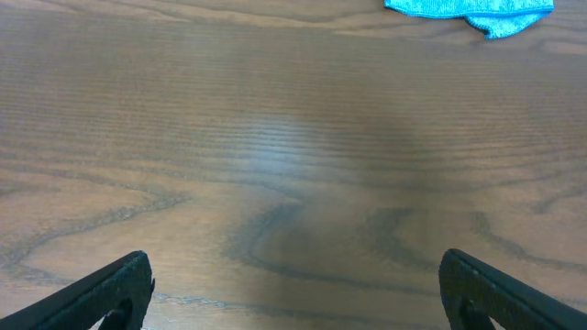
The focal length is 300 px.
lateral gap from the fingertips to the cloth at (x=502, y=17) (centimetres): 22.2 right
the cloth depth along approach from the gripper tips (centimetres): 27.8
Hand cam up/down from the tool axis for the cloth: up
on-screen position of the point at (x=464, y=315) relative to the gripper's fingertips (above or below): below
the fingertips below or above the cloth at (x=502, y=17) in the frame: below
